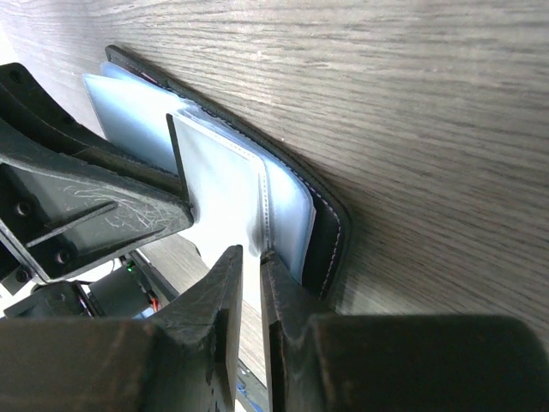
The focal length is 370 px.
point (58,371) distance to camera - 0.03m
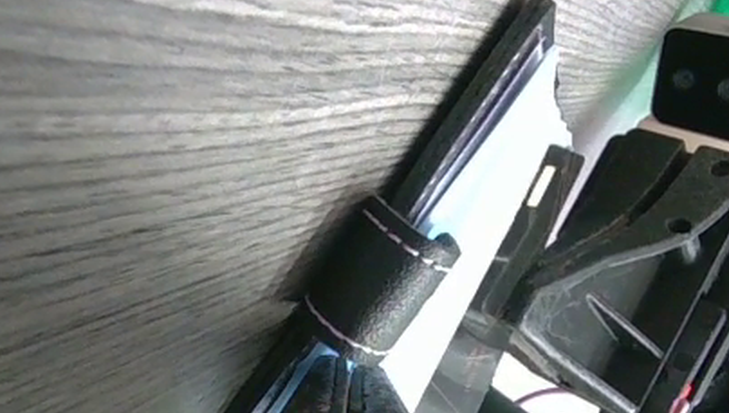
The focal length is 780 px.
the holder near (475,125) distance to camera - 0.13m
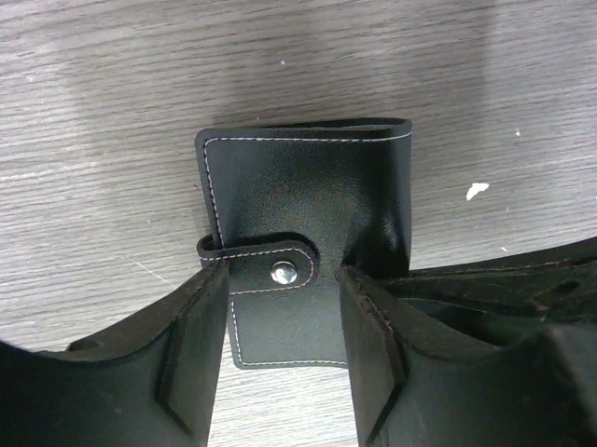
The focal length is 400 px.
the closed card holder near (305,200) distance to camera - 0.14m
